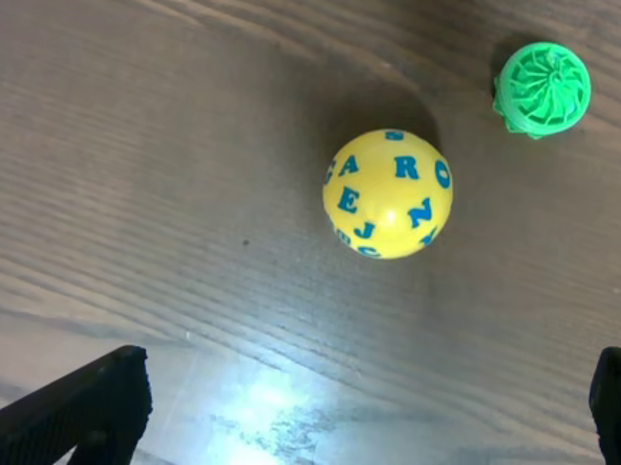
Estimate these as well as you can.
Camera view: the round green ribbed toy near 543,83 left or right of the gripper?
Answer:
Right.
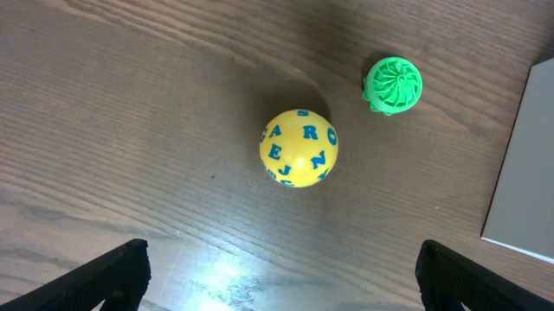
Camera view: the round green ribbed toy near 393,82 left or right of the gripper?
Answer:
Right.
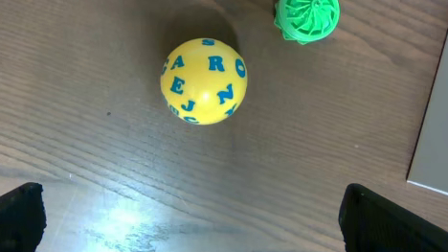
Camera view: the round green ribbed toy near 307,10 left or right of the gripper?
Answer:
Right.
